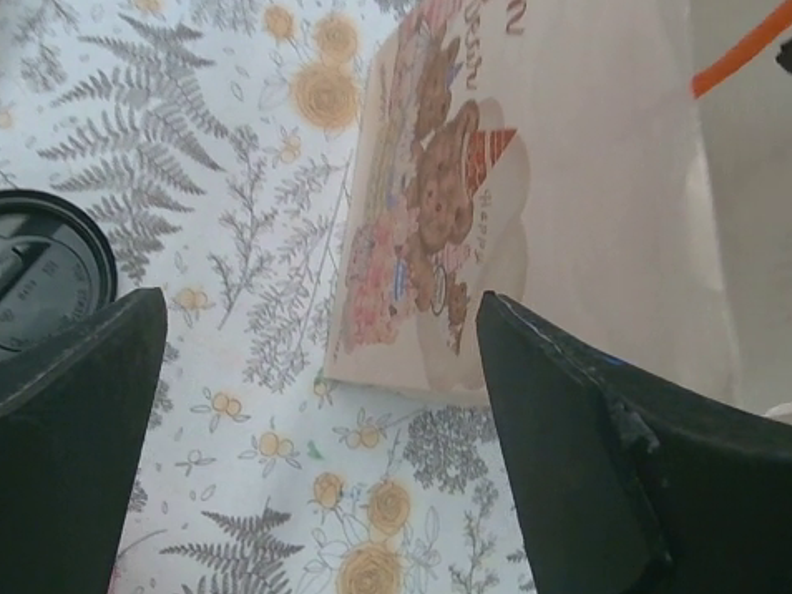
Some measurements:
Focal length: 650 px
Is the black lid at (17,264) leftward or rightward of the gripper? Left
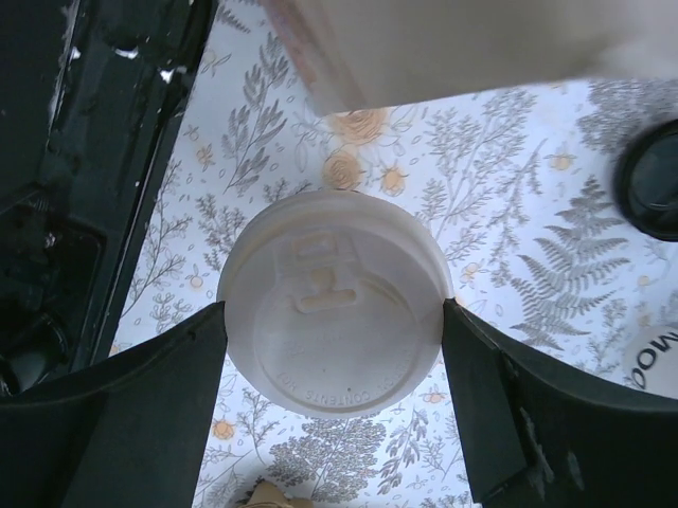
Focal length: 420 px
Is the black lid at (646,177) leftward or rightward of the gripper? Right
